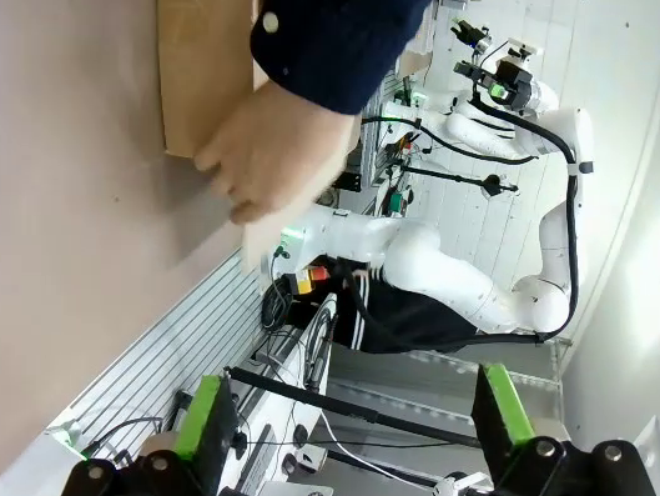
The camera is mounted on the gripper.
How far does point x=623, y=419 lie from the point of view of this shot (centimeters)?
250.5
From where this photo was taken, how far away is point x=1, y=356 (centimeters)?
26.9
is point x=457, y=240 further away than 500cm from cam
no
